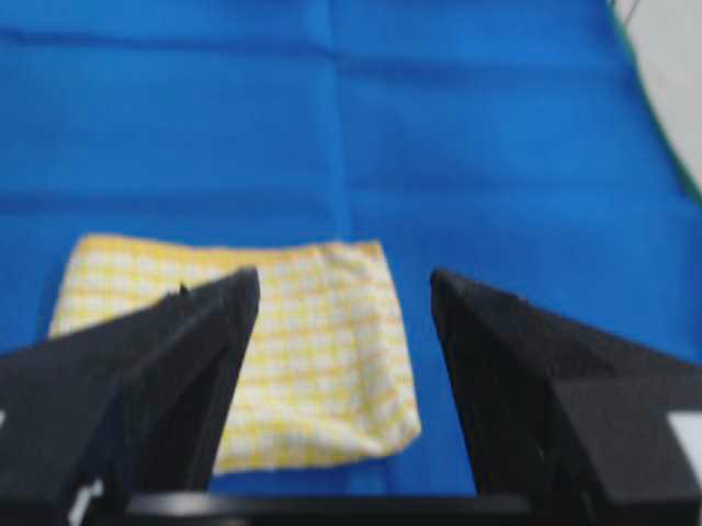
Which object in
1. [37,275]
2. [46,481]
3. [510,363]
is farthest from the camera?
[37,275]

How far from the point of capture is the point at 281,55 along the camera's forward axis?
1.779ft

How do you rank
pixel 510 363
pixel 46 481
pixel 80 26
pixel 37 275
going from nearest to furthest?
1. pixel 46 481
2. pixel 510 363
3. pixel 37 275
4. pixel 80 26

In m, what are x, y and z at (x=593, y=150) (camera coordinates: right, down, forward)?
(0.186, -0.079, 0.508)

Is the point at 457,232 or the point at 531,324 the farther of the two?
the point at 457,232

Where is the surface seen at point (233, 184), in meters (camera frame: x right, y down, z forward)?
(-0.068, -0.048, 0.454)

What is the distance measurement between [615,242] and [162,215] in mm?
292

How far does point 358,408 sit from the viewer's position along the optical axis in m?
0.36

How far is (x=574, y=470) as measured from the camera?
90 millimetres

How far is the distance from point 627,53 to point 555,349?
0.55 meters

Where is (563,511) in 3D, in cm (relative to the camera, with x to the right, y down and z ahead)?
(2.9, 3.3, 9.1)

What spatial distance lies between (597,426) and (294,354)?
11.69 inches

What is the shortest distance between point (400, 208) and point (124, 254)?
175 millimetres

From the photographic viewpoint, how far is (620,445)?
9.0 cm

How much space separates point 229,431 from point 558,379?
0.911 ft

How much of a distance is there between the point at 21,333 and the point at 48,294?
28 millimetres

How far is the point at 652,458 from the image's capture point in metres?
0.09

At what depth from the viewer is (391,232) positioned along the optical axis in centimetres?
44.1

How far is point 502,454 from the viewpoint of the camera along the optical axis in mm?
127

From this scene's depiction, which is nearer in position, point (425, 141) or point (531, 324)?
point (531, 324)

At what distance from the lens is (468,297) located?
13.5 centimetres

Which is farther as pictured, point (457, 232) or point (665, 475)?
point (457, 232)

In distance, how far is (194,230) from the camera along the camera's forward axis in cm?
42.9
